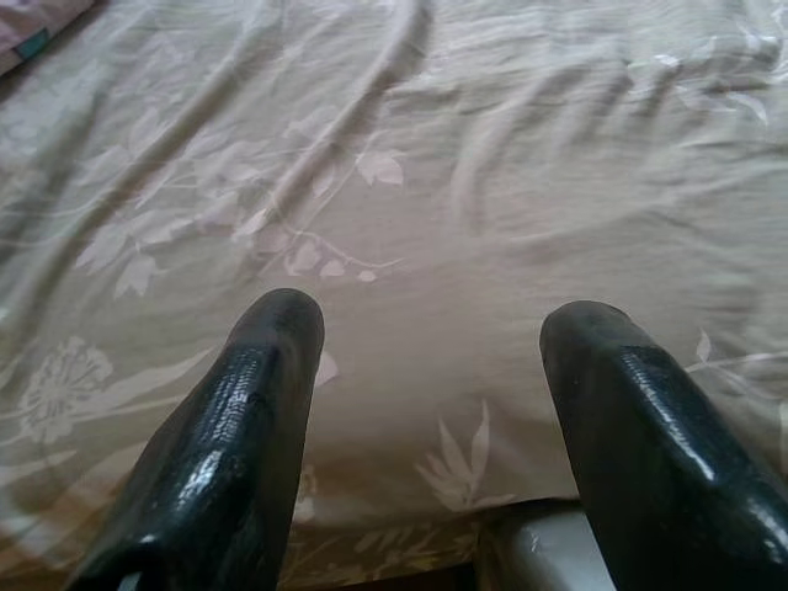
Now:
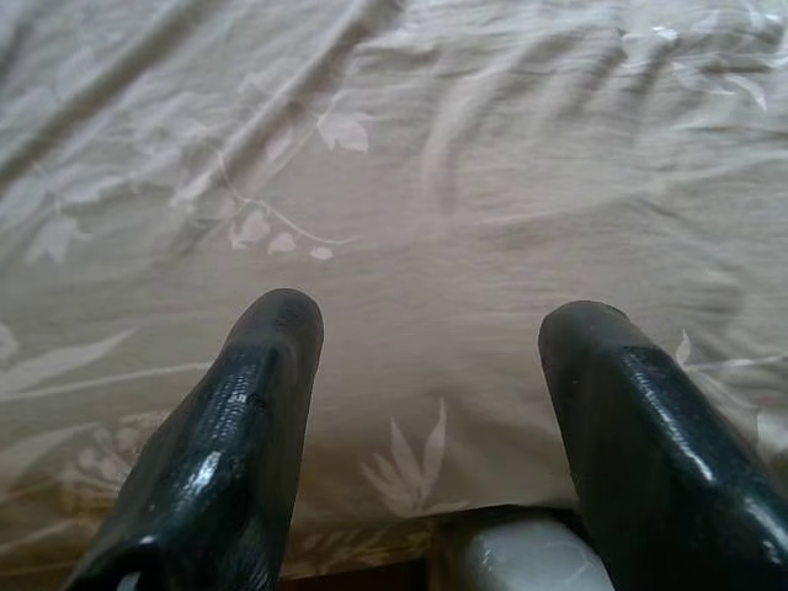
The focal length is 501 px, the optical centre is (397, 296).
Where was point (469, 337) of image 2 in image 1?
[505, 345]
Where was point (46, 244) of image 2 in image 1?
[130, 280]
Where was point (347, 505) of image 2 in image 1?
[403, 500]
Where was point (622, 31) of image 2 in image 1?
[627, 61]
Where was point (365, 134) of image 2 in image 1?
[399, 169]
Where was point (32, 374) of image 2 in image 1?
[125, 393]
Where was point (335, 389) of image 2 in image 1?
[387, 396]
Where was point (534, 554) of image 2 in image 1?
[577, 539]
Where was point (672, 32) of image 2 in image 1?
[674, 59]
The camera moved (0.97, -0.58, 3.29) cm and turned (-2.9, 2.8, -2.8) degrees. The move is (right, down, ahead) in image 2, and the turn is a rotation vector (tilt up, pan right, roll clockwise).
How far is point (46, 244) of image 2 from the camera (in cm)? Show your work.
In image 1: (130, 280)
Lens distortion: small
Without the rotation = (130, 280) rotated by (2.9, -2.8, 2.8) degrees = (98, 240)
Shift in x = 98 − 46 = 52 px
Pixels from centre = 98 − 397 = -299 px
Depth = (focal length × move right − pixels from centre × move ahead) ÷ shift = (501 × 0.97 − (-299) × 3.29) ÷ 52 = (485.97 − (-983.71)) ÷ 52 = 1469.68 ÷ 52 = 28.3 cm
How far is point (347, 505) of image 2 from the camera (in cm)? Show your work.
In image 1: (403, 500)
Lens distortion: small
Without the rotation = (403, 500) rotated by (2.9, -2.8, 2.8) degrees = (369, 471)
Shift in y = 471 − 505 = -34 px
Pixels from centre = 471 − 296 = 175 px
Depth = (focal length × move down − pixels from centre × move ahead) ÷ shift = (501 × (-0.58) − 175 × 3.29) ÷ (-34) = (-290.58 − 575.75) ÷ (-34) = -866.33 ÷ (-34) = 25.5 cm
